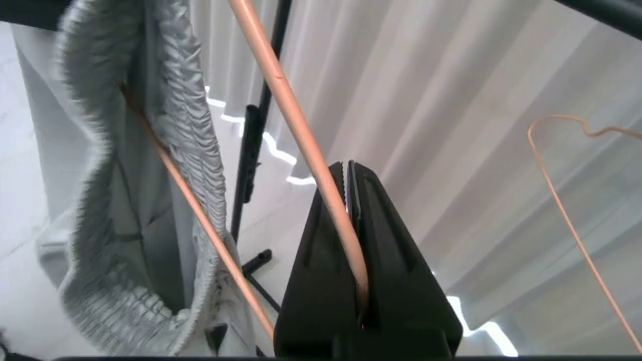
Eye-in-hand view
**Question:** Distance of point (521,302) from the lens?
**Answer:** About 116.7 cm

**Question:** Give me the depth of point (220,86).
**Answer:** About 170.4 cm

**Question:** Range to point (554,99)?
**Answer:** About 85.2 cm

